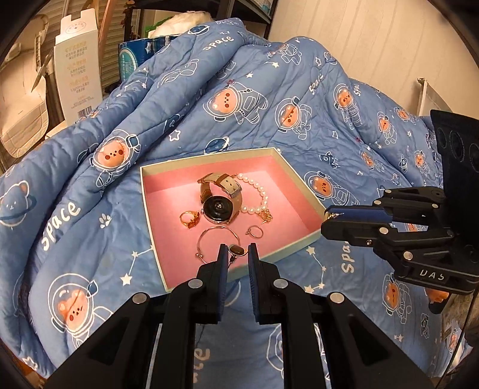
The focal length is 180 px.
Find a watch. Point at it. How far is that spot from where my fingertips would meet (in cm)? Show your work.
Where the fingertips would meet: pixel (238, 249), depth: about 13.1 cm
Watch: pixel (220, 206), depth: about 23.3 cm
Ahead = object depth - fingertip depth = 23.3 - 13.1 = 10.2 cm
Right of the fingertips: about -2.4 cm
Down from the fingertips: about -2.9 cm
Straight-line distance = sqrt(ahead^2 + right^2 + down^2) = sqrt(10.2^2 + (-2.4)^2 + (-2.9)^2) = 10.9 cm
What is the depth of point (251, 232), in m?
0.230
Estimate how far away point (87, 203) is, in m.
0.166
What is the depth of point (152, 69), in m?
0.271
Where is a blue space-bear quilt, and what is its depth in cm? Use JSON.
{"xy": [284, 90], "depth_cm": 31.0}
